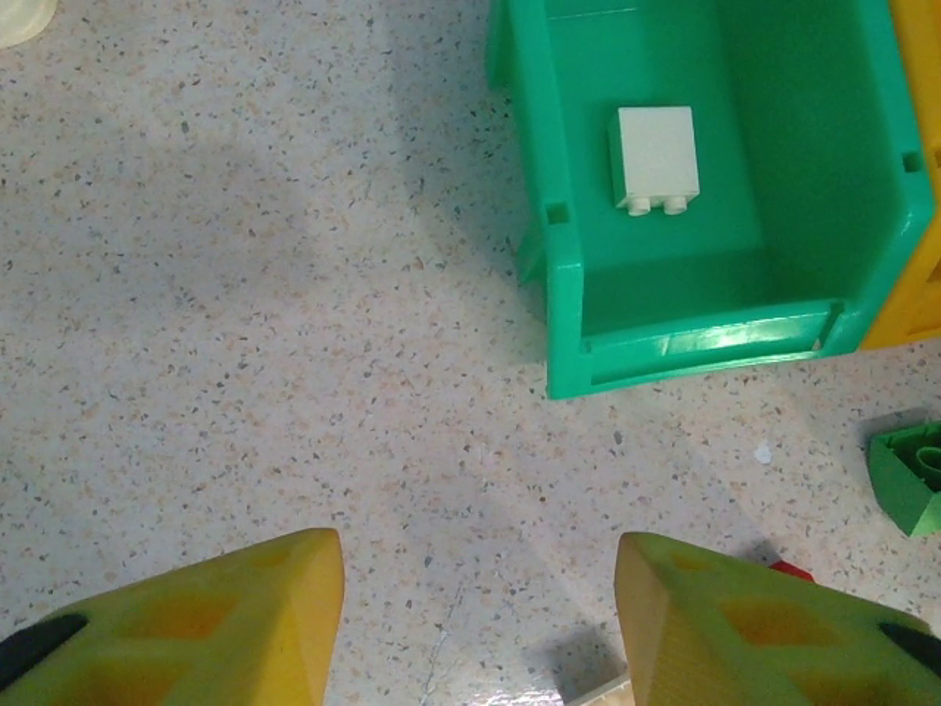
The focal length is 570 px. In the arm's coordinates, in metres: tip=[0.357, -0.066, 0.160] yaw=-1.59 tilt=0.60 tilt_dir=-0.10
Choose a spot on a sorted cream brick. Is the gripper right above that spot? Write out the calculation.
Sorted cream brick: pixel (655, 159)
Where the gripper would land: (461, 479)
Offset right in the image ≈ 0.080 m
Offset up in the image ≈ 0.131 m
Image right, in the arm's axes = (cos(yaw), sin(yaw)) = (cos(-1.59), sin(-1.59)) = (-0.019, -1.000)
Image up, in the arm's axes = (-sin(yaw), cos(yaw)) = (1.000, -0.019)
Move = offset right × image right + offset up × image up = 0.080 × (-0.019, -1.000) + 0.131 × (1.000, -0.019) = (0.129, -0.082) m
Goal = tip + move = (0.357, -0.066) + (0.129, -0.082) = (0.486, -0.148) m
Distance to move = √(0.129² + (-0.082)²) = 0.153 m
Lined up (within 0.02 m)? 0.153 ≥ 0.02, so no
